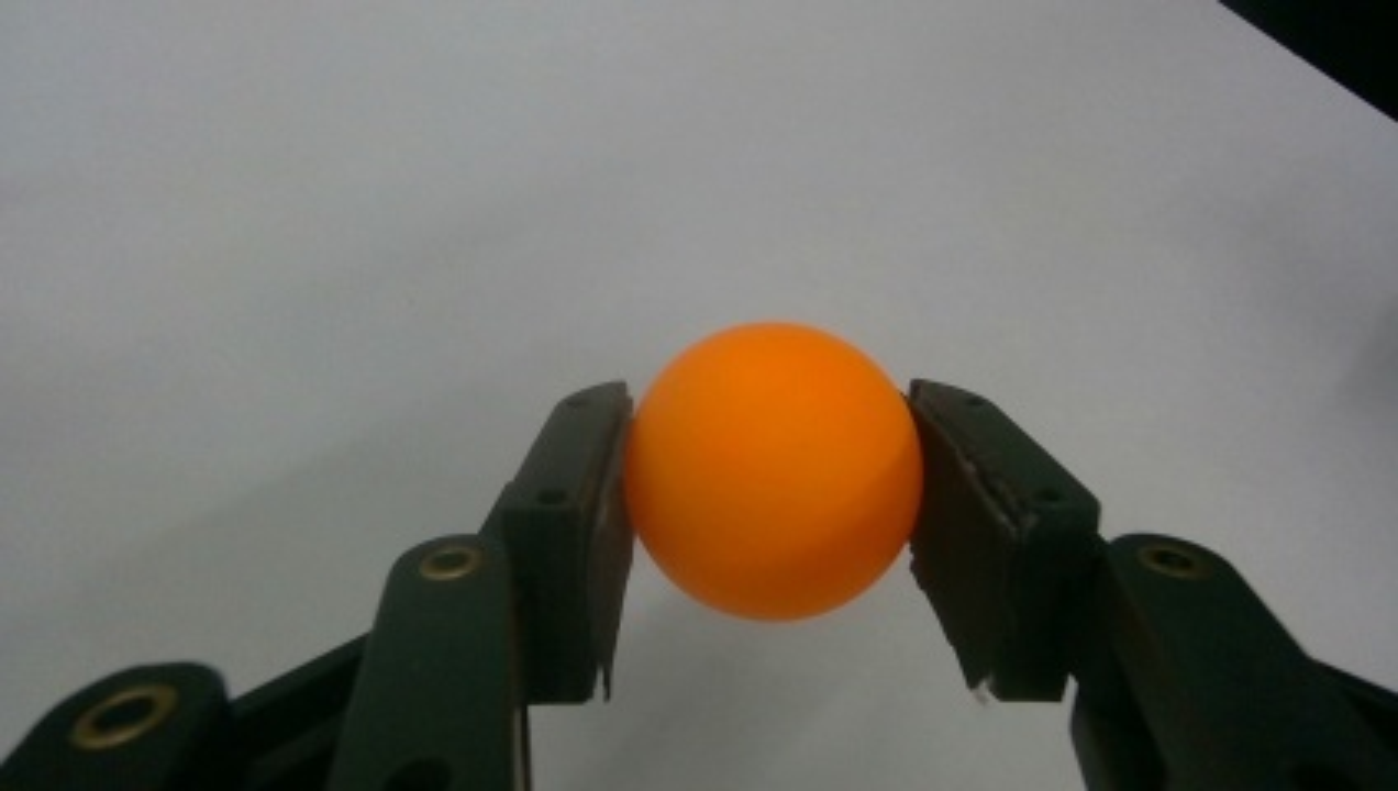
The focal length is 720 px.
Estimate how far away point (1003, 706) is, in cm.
16.6
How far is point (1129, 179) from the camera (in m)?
0.293
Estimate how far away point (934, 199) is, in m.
0.256
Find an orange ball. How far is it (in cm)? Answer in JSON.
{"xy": [773, 453], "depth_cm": 7.2}
